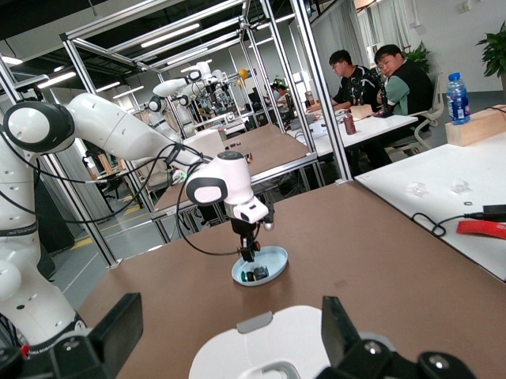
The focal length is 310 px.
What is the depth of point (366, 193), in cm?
120.8
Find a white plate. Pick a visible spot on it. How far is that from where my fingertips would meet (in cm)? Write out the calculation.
Where the fingertips would meet: at (234, 302), depth: about 16.4 cm
White plate: at (271, 257), depth: about 98.4 cm
Ahead = object depth - fingertip depth = 98.4 - 16.4 = 82.0 cm
Right of the fingertips: about 6.4 cm
Down from the fingertips: about 15.3 cm
Total distance = sqrt(ahead^2 + right^2 + down^2) = sqrt(82.0^2 + 6.4^2 + 15.3^2) = 83.7 cm
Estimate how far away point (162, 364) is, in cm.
72.3
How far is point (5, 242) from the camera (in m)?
0.630
